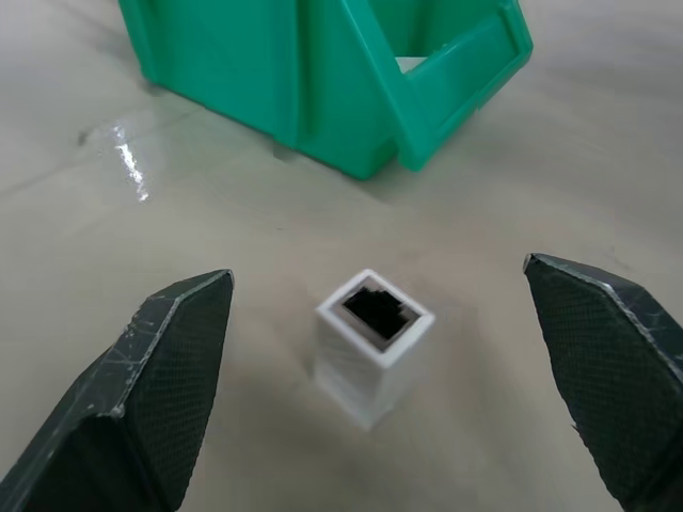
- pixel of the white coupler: (374,341)
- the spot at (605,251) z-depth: 5.8 inches.
